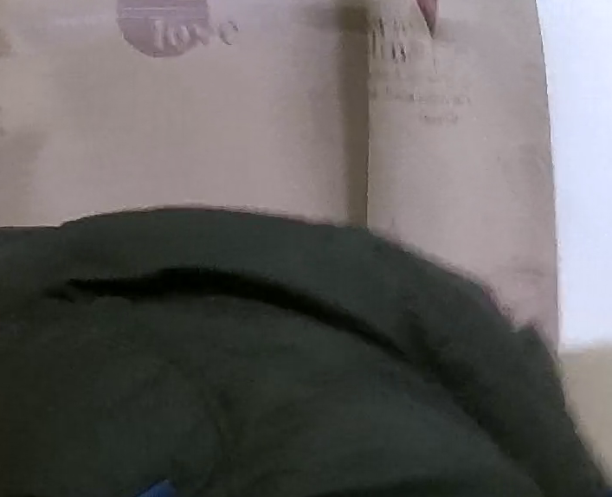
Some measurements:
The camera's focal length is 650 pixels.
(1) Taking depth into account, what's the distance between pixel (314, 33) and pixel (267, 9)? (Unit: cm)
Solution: 4.9
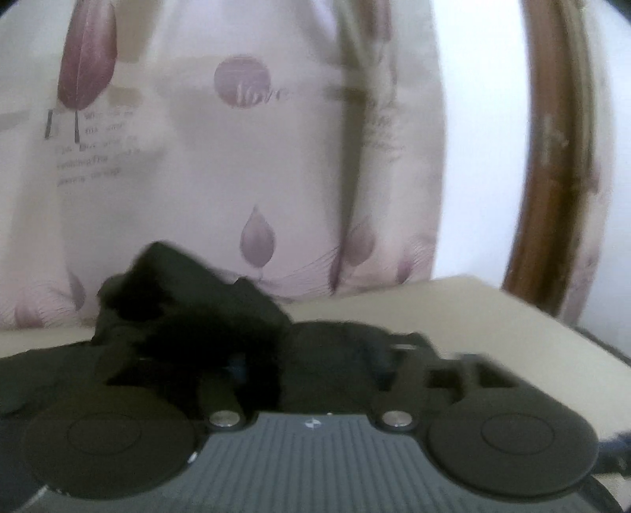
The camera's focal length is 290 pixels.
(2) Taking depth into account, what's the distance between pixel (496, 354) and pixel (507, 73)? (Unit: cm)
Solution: 66.1
